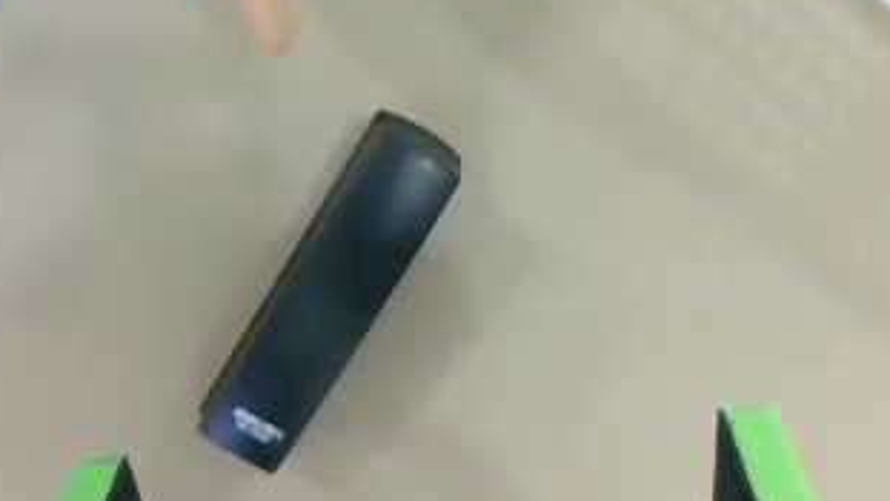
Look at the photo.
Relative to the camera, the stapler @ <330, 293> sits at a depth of 29.7 centimetres.
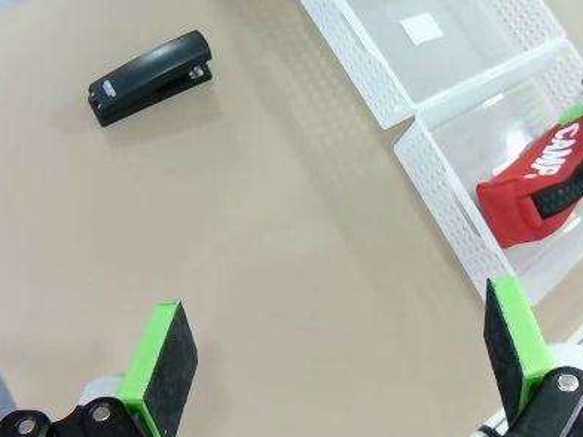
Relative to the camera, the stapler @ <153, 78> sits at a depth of 46.2 centimetres.
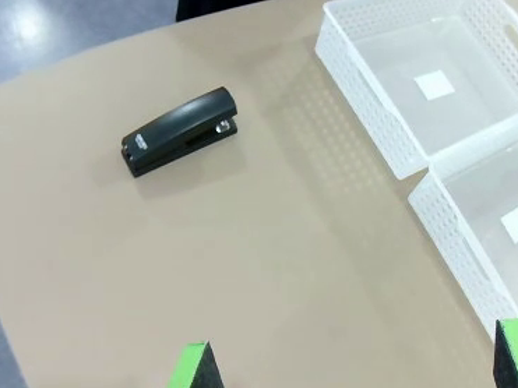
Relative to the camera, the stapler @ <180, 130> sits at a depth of 46.0 centimetres.
